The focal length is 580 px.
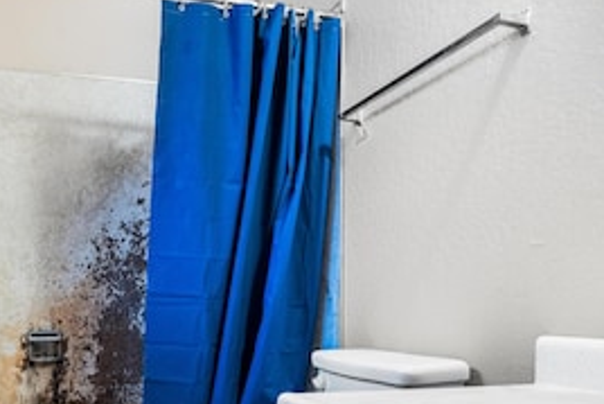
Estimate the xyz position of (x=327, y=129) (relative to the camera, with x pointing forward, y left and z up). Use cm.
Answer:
(201, -6, 22)

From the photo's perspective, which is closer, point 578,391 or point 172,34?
point 578,391

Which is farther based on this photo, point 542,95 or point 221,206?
point 221,206

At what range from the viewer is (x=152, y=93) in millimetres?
2572

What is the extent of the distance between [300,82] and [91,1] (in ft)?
3.63

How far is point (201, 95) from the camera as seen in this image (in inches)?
74.6

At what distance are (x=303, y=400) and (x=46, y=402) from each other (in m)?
1.73

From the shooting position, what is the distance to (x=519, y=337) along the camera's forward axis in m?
1.27

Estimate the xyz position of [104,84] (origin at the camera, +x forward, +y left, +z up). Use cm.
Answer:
(248, 85, 48)

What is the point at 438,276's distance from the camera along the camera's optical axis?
151 cm

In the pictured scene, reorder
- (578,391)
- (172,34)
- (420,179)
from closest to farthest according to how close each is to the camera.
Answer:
(578,391) → (420,179) → (172,34)

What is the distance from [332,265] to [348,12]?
793mm

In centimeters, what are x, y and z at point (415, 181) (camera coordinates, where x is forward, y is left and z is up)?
(163, -28, 4)

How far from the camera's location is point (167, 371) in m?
1.71

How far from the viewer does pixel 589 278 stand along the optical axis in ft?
3.79

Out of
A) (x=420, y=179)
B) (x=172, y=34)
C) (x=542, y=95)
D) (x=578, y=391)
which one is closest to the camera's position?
(x=578, y=391)

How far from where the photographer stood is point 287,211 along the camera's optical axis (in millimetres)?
1897

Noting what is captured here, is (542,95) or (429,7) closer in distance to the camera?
(542,95)

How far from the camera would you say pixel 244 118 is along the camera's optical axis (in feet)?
6.33

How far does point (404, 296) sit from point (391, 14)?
78cm

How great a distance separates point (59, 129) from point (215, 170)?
89cm

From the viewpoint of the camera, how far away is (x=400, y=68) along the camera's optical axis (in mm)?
1732

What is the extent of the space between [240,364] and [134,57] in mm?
1460
